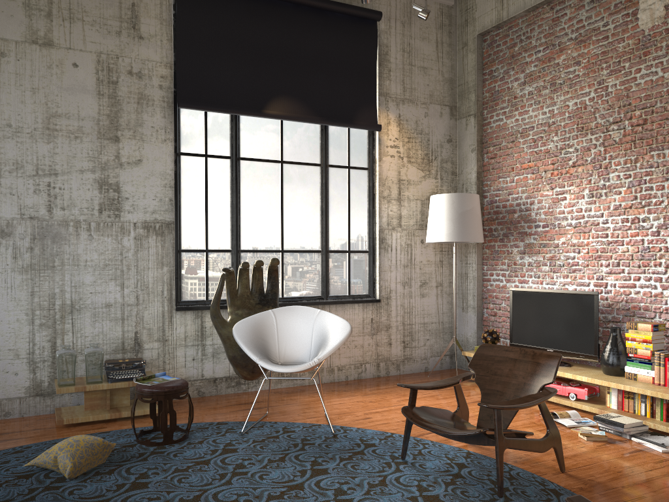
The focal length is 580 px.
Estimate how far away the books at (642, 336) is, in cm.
528.1
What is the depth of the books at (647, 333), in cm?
527.8
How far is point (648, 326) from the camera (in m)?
5.251
